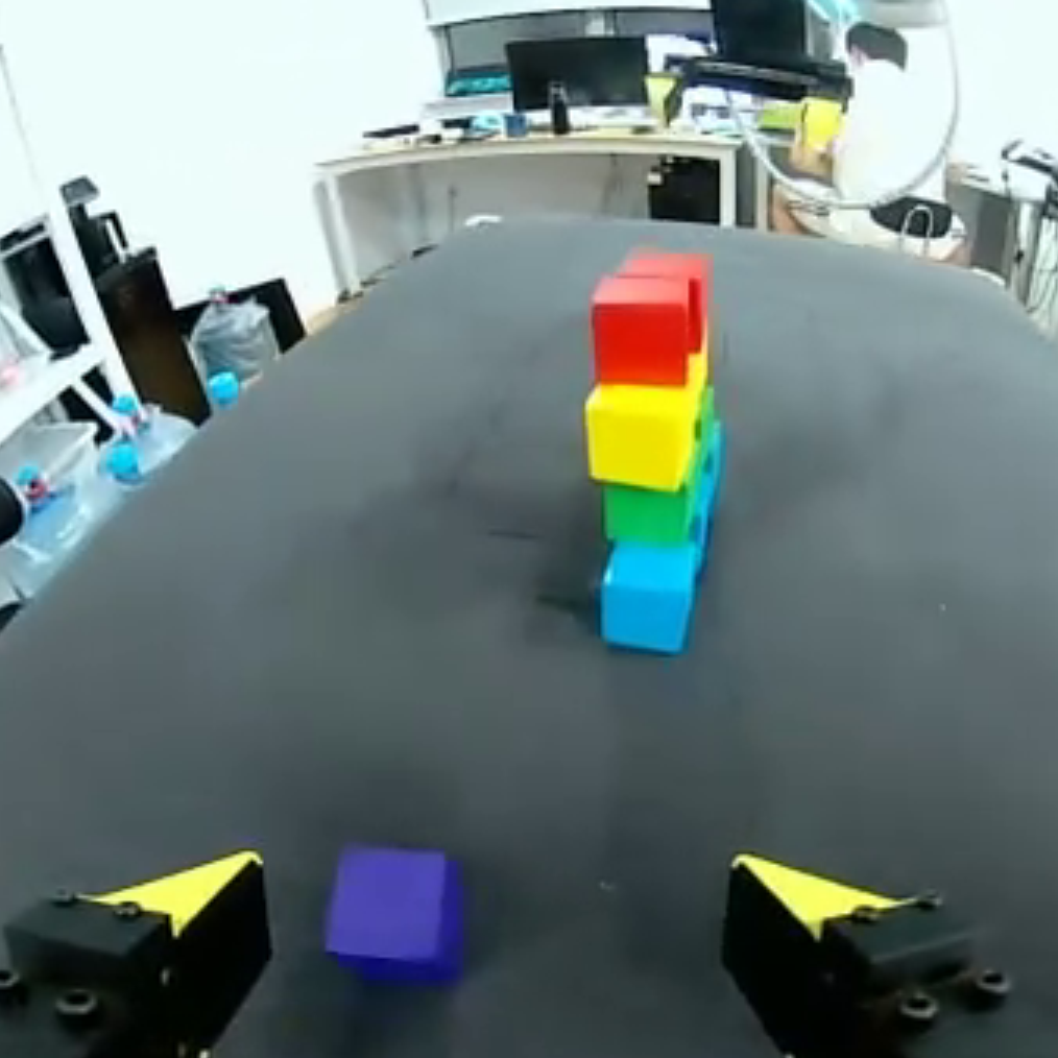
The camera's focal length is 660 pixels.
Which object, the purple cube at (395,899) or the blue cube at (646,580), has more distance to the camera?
blue cube
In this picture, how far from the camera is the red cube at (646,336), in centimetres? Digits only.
19.4
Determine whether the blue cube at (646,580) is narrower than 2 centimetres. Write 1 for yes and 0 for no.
0
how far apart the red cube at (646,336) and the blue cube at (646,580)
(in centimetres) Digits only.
8.4
